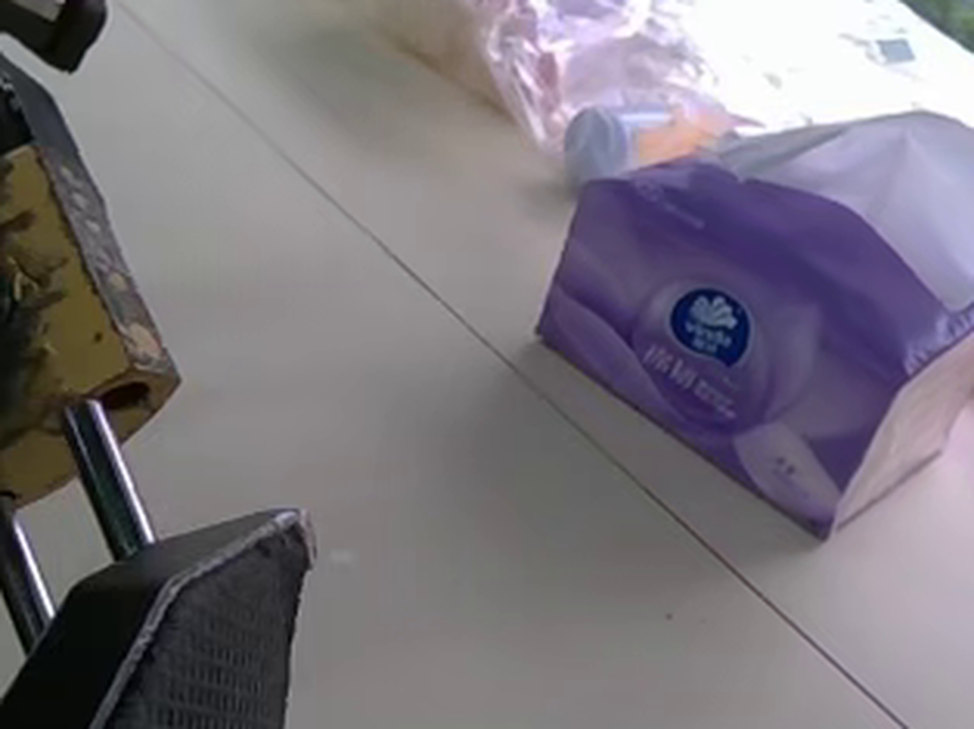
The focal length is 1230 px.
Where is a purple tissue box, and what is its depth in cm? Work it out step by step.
Position in the image: (780, 327)
Endpoints: (680, 438), (897, 113)
Span in the image = √((897 − 680)² + (438 − 113)²) = 391 px
Actual span ≈ 10.6 cm
Depth = focal length × actual span ÷ span in the image = 1230 × 10.6 ÷ 391 = 33.3 cm
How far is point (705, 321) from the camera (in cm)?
34.1
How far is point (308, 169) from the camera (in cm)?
46.7
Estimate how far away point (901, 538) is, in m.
0.365
